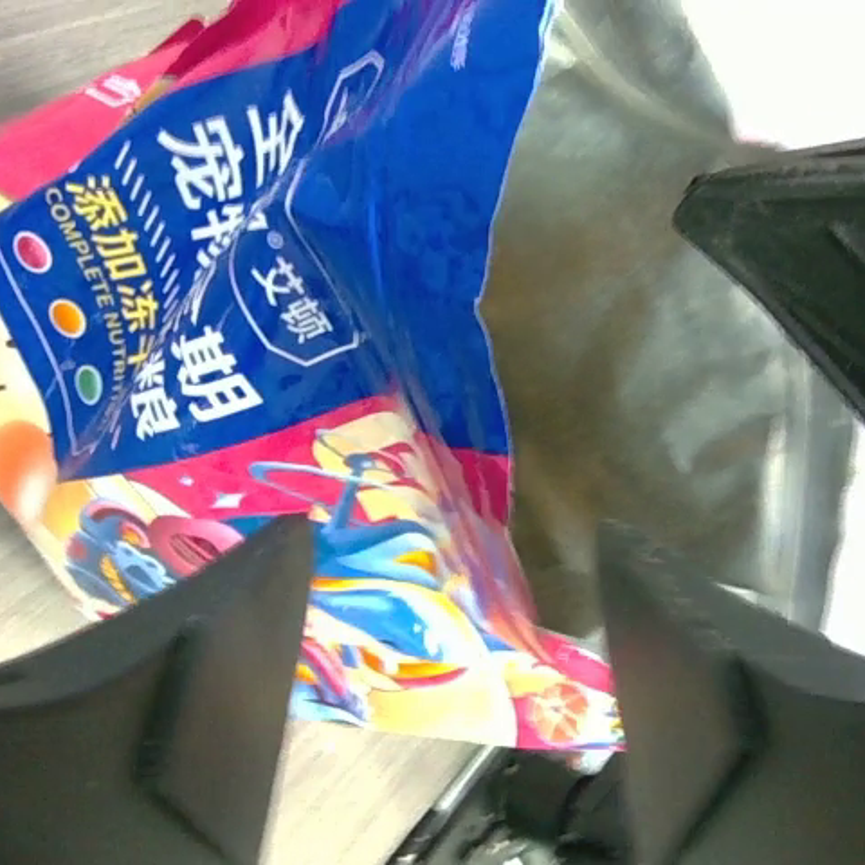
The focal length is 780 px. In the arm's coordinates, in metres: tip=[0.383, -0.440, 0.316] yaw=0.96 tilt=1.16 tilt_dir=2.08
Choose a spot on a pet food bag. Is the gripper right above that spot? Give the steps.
Pet food bag: pixel (292, 373)
Going straight down, the gripper lands at: (448, 530)
Gap right in the picture ≈ -0.019 m
Gap up in the picture ≈ 0.031 m
Picture right, in the arm's axes = (cos(yaw), sin(yaw)) = (cos(0.96), sin(0.96)) = (0.574, 0.819)
Picture up, in the arm's axes = (-sin(yaw), cos(yaw)) = (-0.819, 0.574)
Move = gap right * picture right + gap up * picture up = -0.019 * (0.574, 0.819) + 0.031 * (-0.819, 0.574) = (-0.036, 0.002) m
Goal = tip + move = (0.383, -0.440) + (-0.036, 0.002) = (0.347, -0.438) m
Distance to move = sqrt((-0.036)^2 + 0.002^2) = 0.036 m
Lined up (within 0.02 m)? 0.036 >= 0.02, so no
